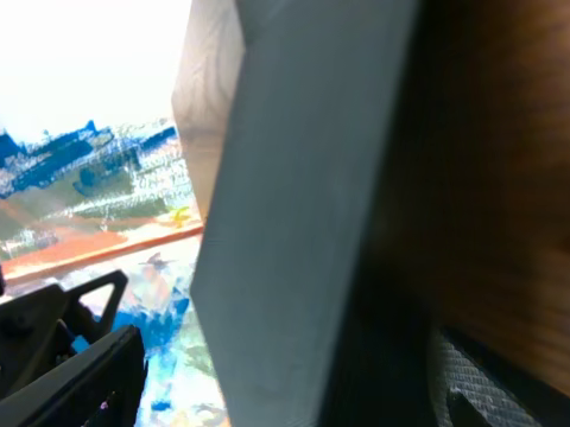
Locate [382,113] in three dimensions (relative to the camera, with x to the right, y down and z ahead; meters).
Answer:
(0.022, -0.022, 0.085)

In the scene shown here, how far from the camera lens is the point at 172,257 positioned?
1.229 metres

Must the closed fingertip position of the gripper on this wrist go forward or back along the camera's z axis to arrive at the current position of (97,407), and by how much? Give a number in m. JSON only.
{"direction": "back", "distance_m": 0.017}

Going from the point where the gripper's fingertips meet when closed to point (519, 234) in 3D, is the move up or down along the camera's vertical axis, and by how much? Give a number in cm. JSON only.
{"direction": "up", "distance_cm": 2.9}

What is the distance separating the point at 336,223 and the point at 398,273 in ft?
0.254

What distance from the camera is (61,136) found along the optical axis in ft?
3.552

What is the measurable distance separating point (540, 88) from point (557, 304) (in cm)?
5.2

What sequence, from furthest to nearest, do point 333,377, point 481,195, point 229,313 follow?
point 229,313 > point 481,195 > point 333,377

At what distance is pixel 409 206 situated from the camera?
0.464ft

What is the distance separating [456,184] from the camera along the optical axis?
0.116 meters

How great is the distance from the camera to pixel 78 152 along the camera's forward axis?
3.620 ft

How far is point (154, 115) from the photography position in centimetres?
115.9

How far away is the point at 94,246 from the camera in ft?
3.775

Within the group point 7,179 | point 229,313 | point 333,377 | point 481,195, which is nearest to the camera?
point 333,377

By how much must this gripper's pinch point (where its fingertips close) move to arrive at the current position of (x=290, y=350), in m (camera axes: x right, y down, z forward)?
(0.003, 0.003, 0.010)

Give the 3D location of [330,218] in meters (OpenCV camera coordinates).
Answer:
(0.012, 0.001, 0.099)

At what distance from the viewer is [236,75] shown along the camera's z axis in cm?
30.8

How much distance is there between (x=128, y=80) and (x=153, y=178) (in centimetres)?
29.7

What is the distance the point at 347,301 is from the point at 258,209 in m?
0.082

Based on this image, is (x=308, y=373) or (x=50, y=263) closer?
(x=308, y=373)

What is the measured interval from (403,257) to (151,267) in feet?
3.827

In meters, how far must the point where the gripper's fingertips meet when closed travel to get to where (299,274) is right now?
0.023

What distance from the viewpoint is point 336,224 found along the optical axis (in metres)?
0.095

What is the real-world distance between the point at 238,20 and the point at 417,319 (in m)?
0.230

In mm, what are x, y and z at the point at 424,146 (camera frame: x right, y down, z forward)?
(45, -22, 125)

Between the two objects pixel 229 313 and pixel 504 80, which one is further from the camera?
pixel 229 313

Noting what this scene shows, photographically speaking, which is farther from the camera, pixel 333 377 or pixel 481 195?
pixel 481 195
